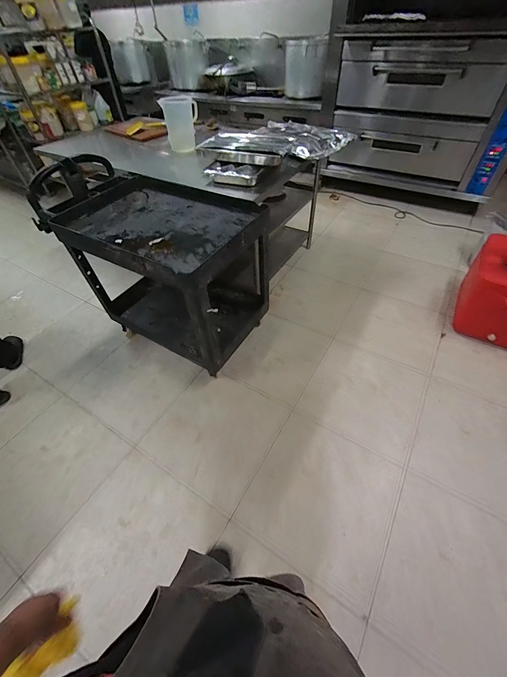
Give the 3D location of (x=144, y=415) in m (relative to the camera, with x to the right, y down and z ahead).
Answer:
(-0.600, 0.425, 1.550)

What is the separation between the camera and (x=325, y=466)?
4.361 feet

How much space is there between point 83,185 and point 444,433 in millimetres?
2403

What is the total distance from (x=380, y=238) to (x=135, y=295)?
84.87 inches

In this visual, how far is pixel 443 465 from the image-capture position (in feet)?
4.406

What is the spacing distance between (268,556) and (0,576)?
1.038 metres

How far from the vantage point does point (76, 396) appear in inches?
63.93

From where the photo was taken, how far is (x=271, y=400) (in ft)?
5.093

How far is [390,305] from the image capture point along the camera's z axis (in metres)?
2.020

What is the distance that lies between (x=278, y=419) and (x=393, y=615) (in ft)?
2.690

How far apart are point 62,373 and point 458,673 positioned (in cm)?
219.9

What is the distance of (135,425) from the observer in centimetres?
151.2

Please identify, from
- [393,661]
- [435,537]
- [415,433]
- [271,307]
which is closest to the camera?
[393,661]

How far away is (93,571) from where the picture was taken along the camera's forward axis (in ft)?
3.606

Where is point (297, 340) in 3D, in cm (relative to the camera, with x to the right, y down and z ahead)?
(29.5, 1.1, 188.5)

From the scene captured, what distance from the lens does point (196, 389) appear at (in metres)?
1.638

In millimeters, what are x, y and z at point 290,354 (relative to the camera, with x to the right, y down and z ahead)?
(236, 105, 1810)

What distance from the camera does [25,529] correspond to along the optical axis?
3.890 ft

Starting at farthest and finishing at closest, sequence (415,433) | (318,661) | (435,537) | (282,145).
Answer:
1. (282,145)
2. (415,433)
3. (435,537)
4. (318,661)

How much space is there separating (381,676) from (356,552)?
32.5 cm

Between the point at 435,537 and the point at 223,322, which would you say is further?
the point at 223,322

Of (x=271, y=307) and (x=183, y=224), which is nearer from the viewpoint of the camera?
(x=183, y=224)

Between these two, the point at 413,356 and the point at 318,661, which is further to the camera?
the point at 413,356
